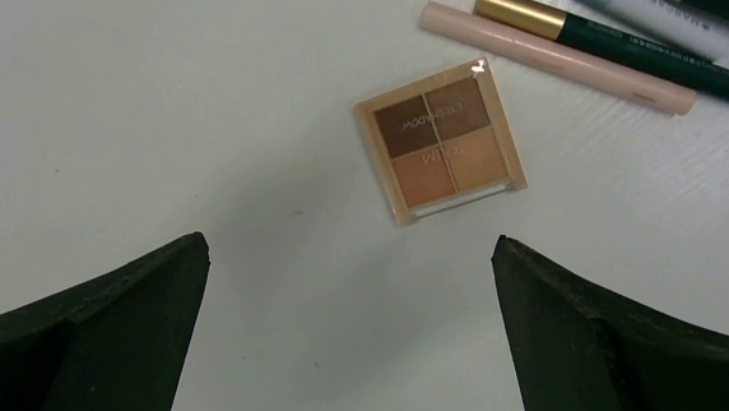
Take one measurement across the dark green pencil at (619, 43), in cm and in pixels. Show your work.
Actual span ≈ 1.3 cm
Endpoints: (614, 61), (623, 32)
Apparent span = √((623 − 614)² + (61 − 32)²) = 30 px
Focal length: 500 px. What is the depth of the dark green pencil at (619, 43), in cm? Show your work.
Depth = focal length × actual span ÷ apparent span = 500 × 1.3 ÷ 30 = 21.7 cm
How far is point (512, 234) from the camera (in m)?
0.259
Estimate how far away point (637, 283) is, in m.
0.255
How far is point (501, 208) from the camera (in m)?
0.257
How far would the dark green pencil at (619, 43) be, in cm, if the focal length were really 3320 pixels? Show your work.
Depth = focal length × actual span ÷ apparent span = 3320 × 1.3 ÷ 30 = 143.9 cm
